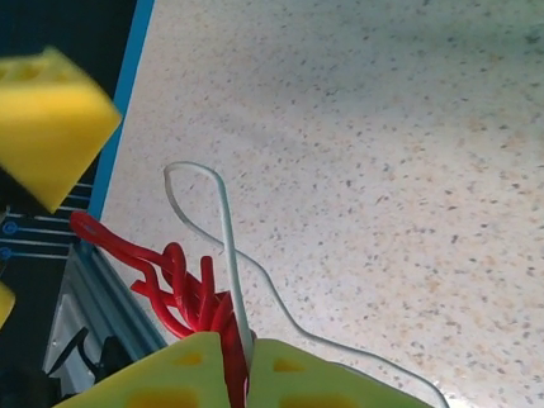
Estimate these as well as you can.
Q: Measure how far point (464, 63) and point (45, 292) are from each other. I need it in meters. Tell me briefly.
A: Approximately 0.640 metres.
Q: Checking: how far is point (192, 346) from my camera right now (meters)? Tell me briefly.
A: The camera is 0.087 metres from point (192, 346).
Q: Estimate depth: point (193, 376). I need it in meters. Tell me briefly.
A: The depth is 0.075 metres.
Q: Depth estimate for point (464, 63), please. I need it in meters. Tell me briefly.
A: Roughly 0.237 metres from the viewpoint.
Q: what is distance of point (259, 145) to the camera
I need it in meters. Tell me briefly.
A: The depth is 0.359 metres.
